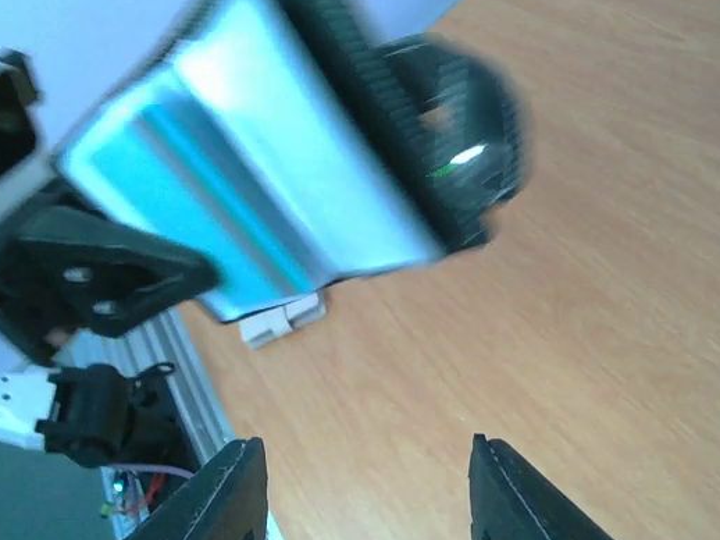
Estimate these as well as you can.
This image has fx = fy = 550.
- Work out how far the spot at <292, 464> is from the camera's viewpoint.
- 54.0 centimetres
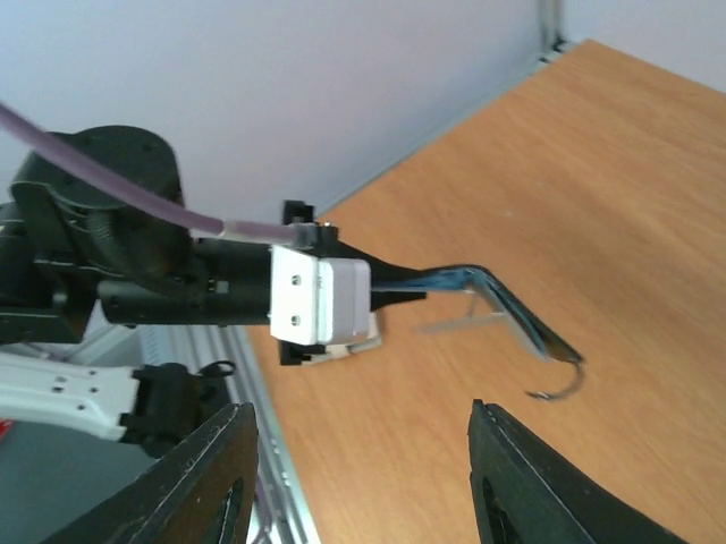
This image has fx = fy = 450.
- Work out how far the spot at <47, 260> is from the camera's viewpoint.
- 22.9 centimetres
